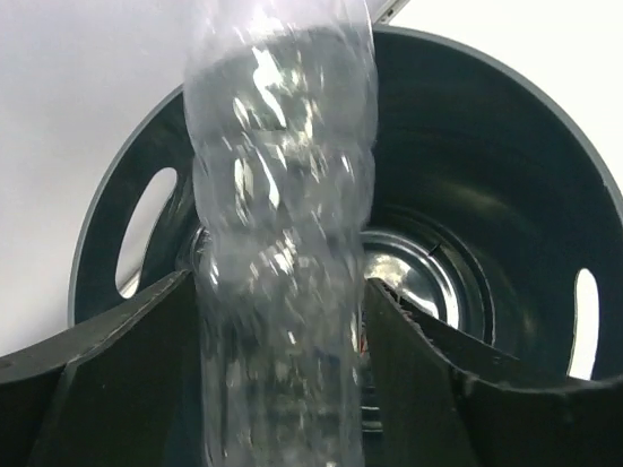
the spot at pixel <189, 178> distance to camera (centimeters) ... 20.8
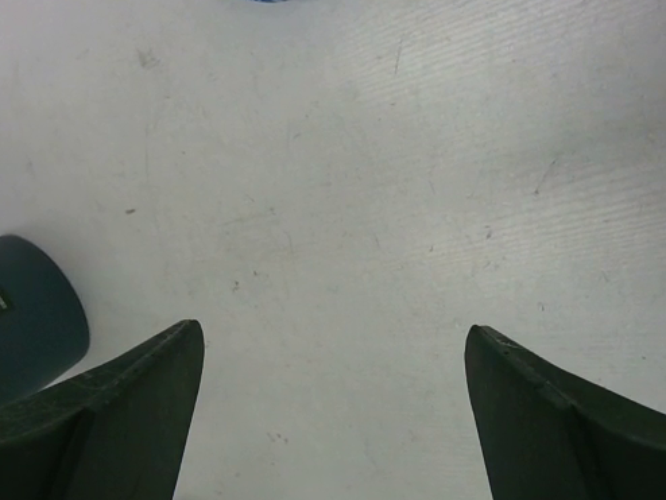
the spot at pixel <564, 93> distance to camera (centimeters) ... 25.2
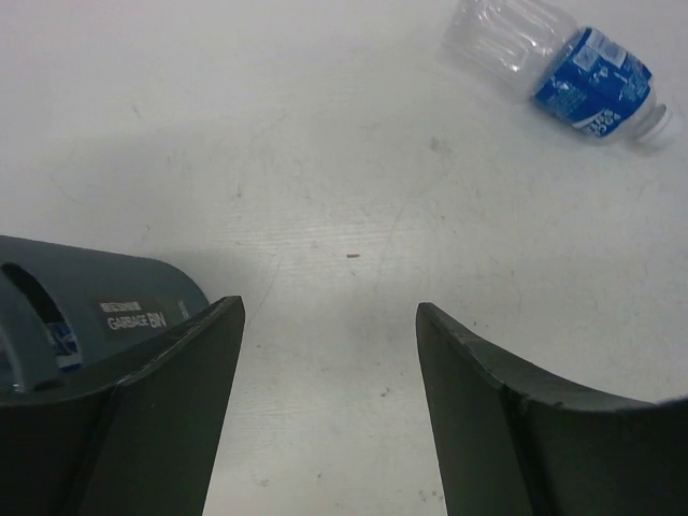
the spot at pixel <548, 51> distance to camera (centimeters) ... 38.4
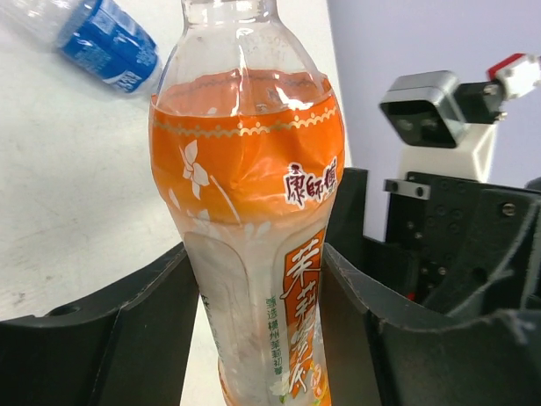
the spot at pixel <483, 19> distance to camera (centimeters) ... 58.1
